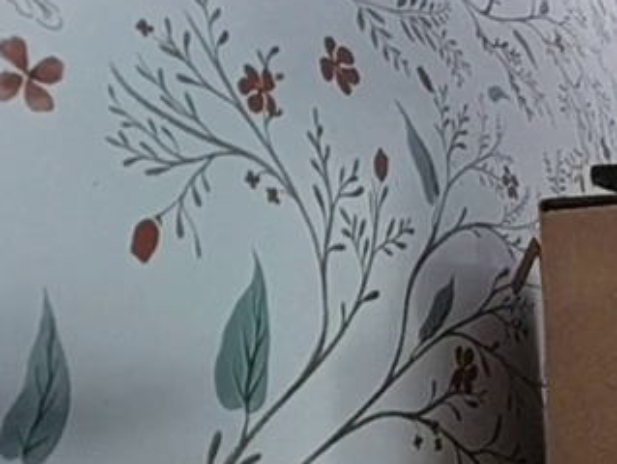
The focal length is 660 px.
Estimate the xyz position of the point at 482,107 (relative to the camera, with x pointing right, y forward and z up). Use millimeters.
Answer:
(67, 245, 47)

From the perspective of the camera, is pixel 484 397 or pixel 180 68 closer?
pixel 180 68

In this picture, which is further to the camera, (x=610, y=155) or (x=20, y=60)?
(x=610, y=155)

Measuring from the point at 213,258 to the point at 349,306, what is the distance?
42mm

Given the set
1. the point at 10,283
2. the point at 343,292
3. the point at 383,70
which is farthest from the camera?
the point at 383,70

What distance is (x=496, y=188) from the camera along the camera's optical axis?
0.236 meters

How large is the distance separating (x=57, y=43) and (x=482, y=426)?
0.528 feet

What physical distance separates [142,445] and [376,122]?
0.113 m

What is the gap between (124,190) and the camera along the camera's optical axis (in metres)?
0.115

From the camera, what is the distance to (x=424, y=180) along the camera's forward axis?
19.6 cm

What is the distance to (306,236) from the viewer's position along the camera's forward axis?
149 millimetres

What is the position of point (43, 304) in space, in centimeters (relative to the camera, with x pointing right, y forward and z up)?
(-4.2, 9.8, -1.2)

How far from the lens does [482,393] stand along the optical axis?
19.8 cm

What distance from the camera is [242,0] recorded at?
5.93 inches

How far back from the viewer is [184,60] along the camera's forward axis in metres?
0.132

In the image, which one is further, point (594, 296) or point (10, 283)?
point (594, 296)

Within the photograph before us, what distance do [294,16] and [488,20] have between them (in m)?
0.144

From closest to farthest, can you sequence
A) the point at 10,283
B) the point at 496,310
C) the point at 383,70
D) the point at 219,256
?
the point at 10,283
the point at 219,256
the point at 383,70
the point at 496,310

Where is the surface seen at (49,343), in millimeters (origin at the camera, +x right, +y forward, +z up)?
(-41, 97, -18)

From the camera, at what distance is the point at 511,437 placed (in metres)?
0.208

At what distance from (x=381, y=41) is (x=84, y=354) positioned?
0.136 m

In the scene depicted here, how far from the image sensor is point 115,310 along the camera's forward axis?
0.355 feet

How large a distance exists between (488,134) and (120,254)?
0.561 ft
